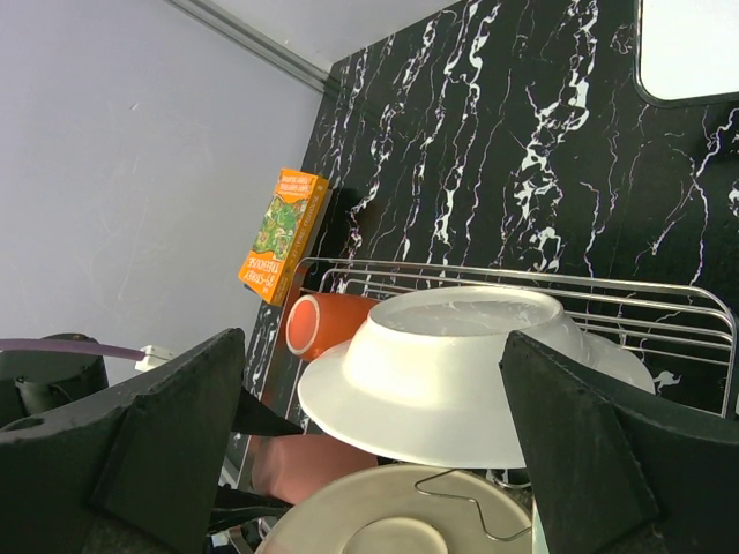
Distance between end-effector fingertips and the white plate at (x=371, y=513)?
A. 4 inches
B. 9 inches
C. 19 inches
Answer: B. 9 inches
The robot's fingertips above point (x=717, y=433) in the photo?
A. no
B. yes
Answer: B. yes
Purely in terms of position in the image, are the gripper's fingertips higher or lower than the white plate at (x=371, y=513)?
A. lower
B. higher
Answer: B. higher
